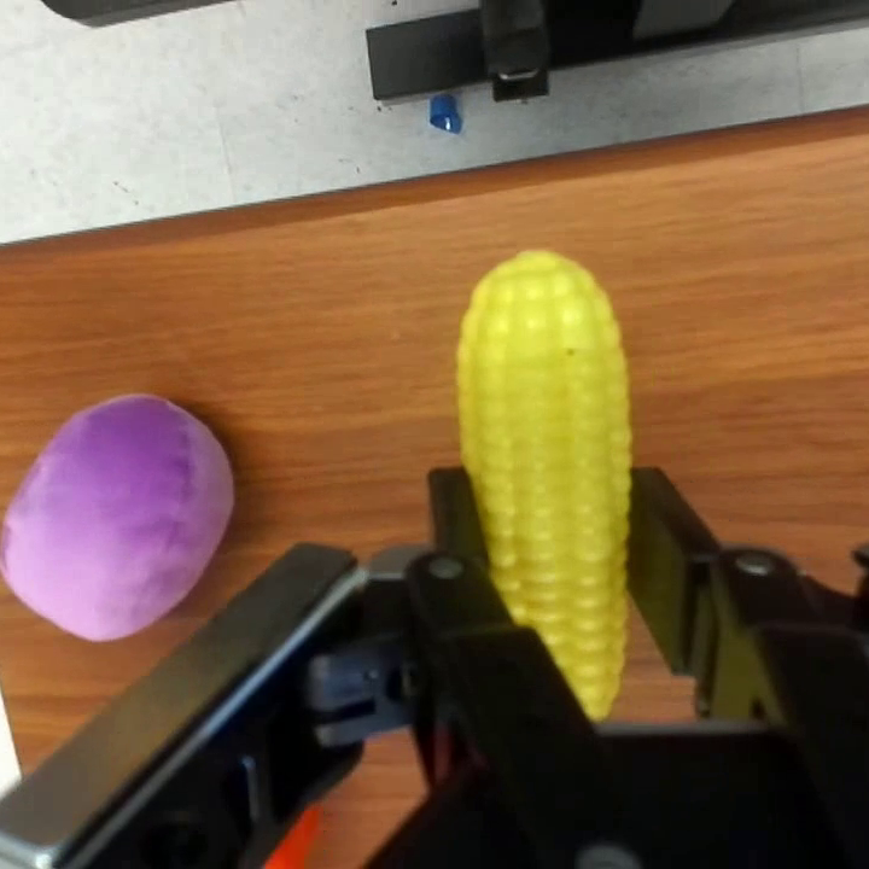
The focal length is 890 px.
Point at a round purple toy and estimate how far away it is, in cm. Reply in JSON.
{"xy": [124, 499], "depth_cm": 23.1}
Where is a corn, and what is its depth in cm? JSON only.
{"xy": [542, 363], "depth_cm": 15.5}
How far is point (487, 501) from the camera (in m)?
0.151
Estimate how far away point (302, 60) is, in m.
0.982
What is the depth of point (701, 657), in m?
0.122
